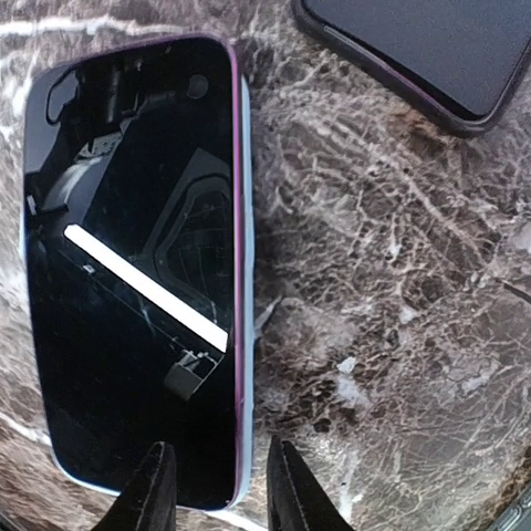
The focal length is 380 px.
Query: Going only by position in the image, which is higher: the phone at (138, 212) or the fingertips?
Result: the phone at (138, 212)
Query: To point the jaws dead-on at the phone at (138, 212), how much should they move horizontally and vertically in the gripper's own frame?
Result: 2 centimetres left; 6 centimetres up
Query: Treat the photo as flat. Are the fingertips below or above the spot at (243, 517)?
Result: above
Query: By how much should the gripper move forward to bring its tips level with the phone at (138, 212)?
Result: ~4 centimetres
